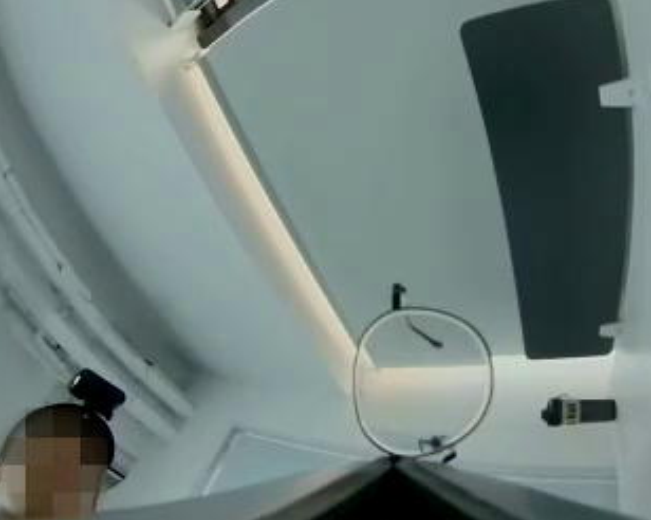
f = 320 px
[request] Tell me the distance from the camera to the point at column 254, row 96.
Options: 0.405 m | 0.185 m | 0.887 m
[reply] 0.887 m
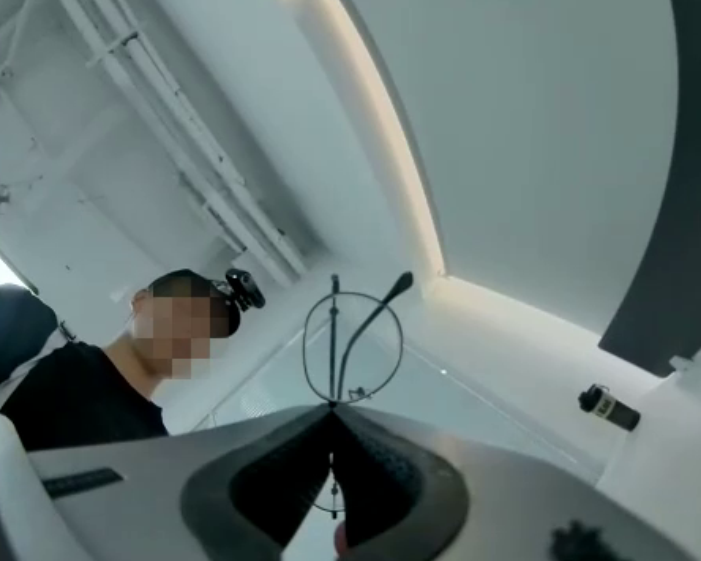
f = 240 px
[request] Tell me the distance from the camera to the point at column 512, row 125.
Options: 1.216 m | 0.766 m | 0.483 m
[reply] 0.483 m
